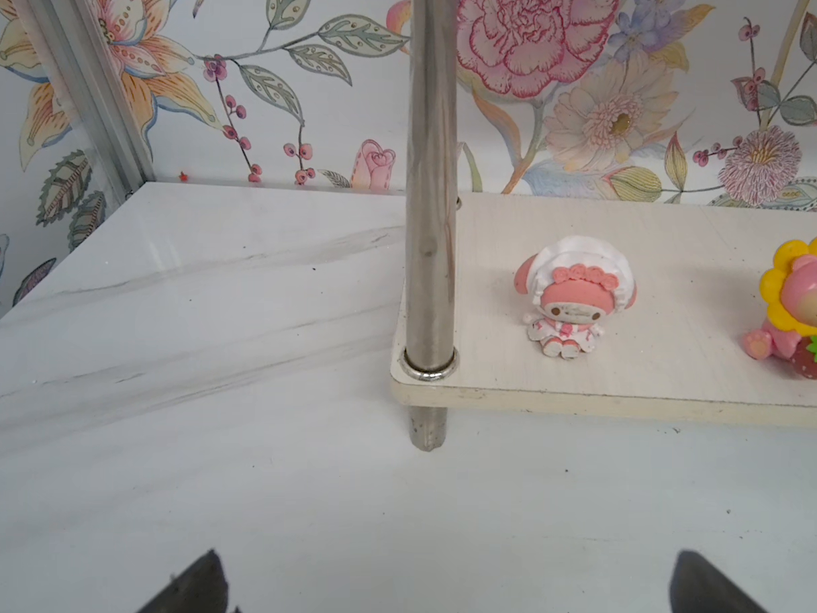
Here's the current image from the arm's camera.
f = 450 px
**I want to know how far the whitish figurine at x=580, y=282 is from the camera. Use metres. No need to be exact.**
Around 0.21 m.

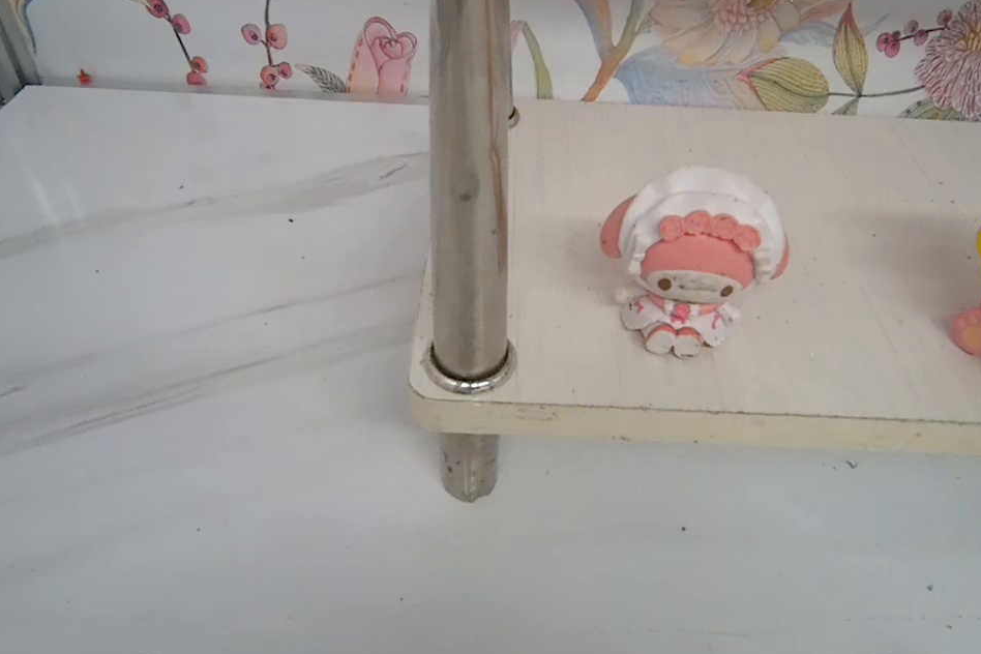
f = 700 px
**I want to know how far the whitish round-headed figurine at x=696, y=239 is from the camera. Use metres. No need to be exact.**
Around 0.21 m.

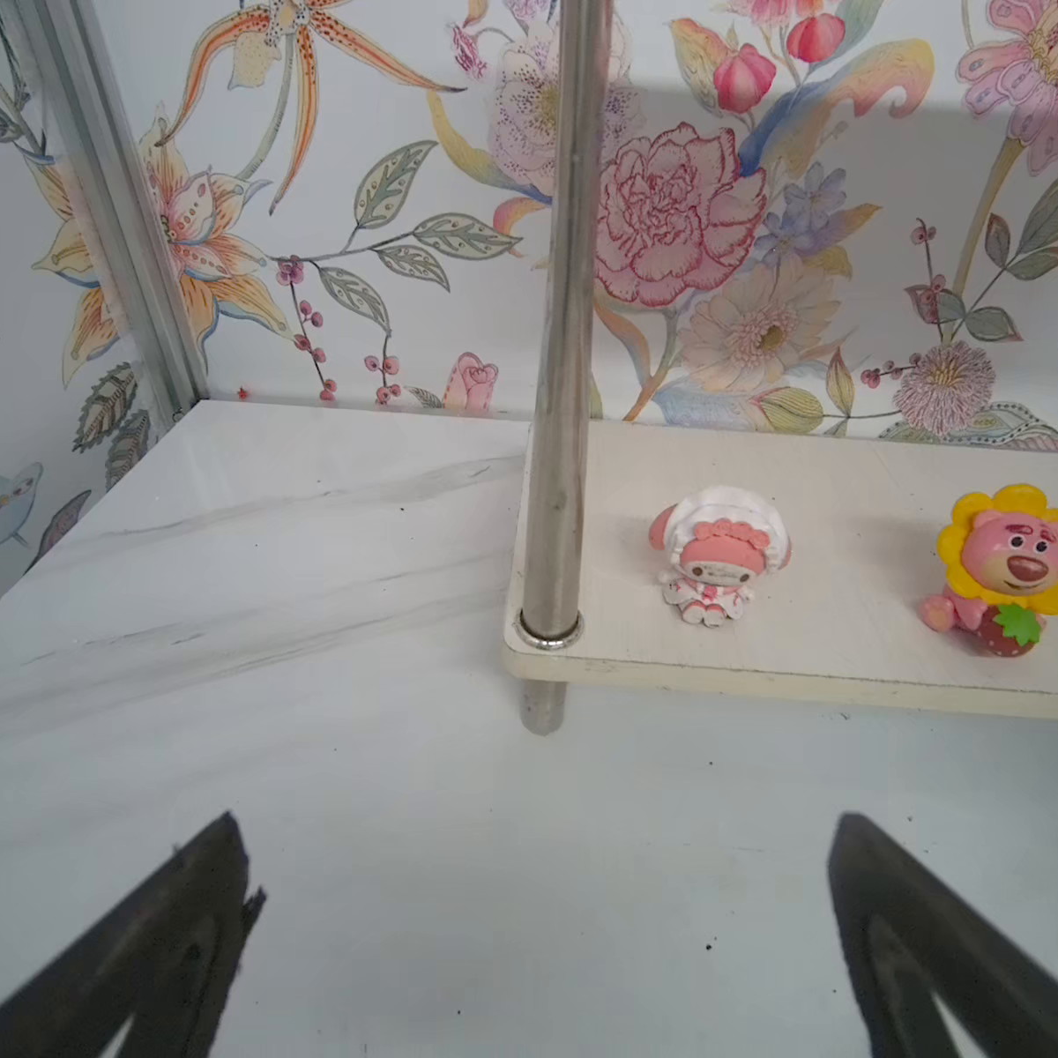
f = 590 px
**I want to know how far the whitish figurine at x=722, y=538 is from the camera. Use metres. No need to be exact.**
Around 0.24 m.

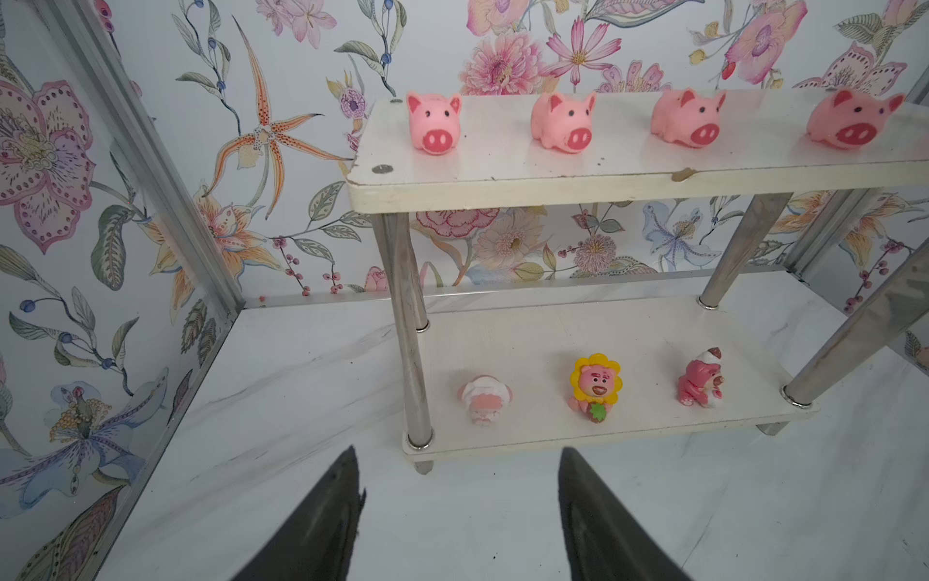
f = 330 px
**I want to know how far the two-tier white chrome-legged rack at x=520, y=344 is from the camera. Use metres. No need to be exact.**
Around 0.46 m.

